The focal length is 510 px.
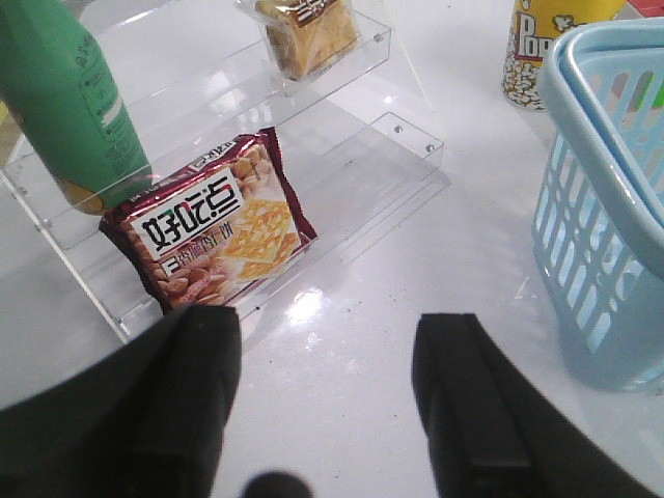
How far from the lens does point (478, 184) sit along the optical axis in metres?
0.52

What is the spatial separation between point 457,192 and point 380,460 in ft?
0.89

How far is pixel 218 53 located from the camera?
2.329ft

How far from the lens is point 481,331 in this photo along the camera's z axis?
106 millimetres

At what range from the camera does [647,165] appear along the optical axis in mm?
442

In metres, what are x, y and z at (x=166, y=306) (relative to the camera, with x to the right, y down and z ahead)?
(-0.126, 0.061, 0.386)

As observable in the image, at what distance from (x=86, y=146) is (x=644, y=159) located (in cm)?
43.7

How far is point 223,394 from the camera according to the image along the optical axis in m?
0.10

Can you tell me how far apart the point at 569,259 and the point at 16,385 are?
0.44 m

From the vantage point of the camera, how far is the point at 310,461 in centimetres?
36.0

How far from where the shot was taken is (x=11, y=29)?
28.1cm

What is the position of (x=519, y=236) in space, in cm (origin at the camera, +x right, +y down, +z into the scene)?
(17.4, 0.9, 47.8)

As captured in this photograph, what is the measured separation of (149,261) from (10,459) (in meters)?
0.31

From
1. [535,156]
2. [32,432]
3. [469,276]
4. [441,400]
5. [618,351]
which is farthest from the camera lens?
[535,156]

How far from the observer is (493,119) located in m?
0.59

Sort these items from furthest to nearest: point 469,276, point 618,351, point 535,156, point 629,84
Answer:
point 535,156
point 469,276
point 629,84
point 618,351

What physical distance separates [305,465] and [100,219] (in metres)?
0.23

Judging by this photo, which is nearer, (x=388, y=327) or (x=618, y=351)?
(x=618, y=351)

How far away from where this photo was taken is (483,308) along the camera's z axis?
430 millimetres

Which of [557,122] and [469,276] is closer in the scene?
[557,122]

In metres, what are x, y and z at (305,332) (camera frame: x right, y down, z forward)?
(-0.023, 0.089, 0.423)

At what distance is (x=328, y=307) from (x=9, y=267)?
0.31 m

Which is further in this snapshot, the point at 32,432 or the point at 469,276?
the point at 469,276
